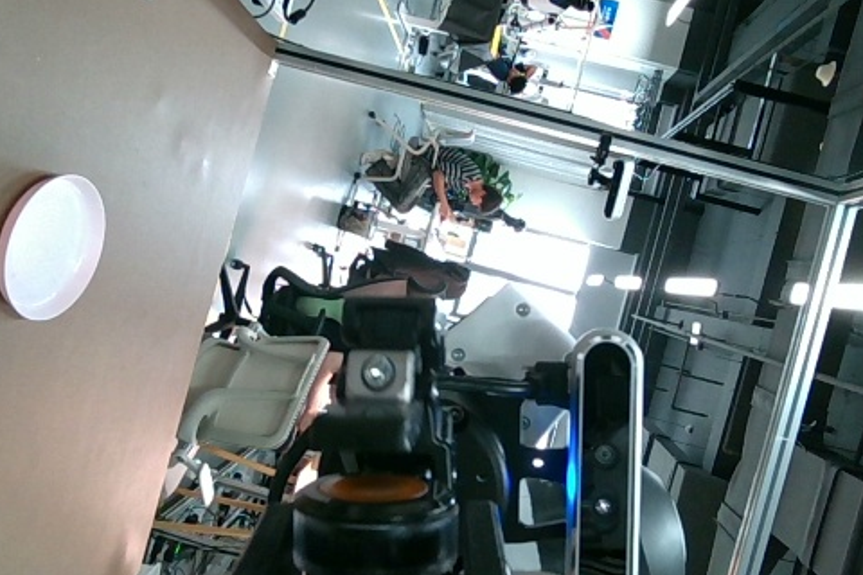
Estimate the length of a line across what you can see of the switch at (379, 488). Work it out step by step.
Physical span ≈ 2.5 cm
Edge pixels: (322, 491), (426, 486)
Apparent span = √((426 − 322)² + (491 − 486)²) = 104 px
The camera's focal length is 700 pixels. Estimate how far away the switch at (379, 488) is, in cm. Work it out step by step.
Depth = focal length × physical span / apparent span = 700 × 2.5 / 104 = 16.8 cm
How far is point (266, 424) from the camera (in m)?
2.085
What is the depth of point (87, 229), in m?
0.898
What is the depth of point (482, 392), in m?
0.277
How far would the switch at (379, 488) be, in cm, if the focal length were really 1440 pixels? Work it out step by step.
Depth = focal length × physical span / apparent span = 1440 × 2.5 / 104 = 34.6 cm
